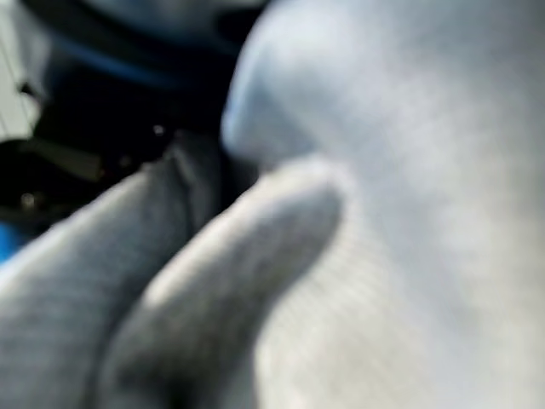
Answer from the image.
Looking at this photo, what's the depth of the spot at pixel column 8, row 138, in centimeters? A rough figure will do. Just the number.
7
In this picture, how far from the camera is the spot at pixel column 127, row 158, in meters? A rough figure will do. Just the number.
0.07
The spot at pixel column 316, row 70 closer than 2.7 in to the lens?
yes
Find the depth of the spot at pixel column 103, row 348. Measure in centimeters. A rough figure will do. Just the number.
4
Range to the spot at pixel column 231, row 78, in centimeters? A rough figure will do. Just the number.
6
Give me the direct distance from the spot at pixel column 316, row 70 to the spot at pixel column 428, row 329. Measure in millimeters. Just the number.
36
